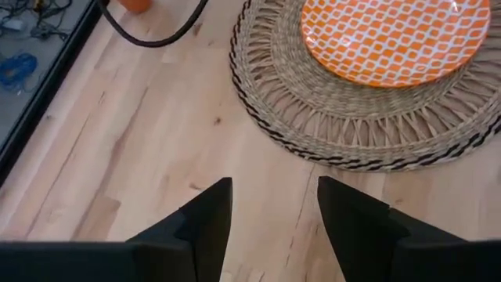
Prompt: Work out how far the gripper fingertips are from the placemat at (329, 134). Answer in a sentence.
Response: The distance separating the placemat at (329, 134) from the fingertips is 216 millimetres.

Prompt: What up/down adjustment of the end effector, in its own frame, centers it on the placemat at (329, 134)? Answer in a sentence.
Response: The up/down move of the end effector in its own frame that lines it up with the placemat at (329, 134) is 39 millimetres down.

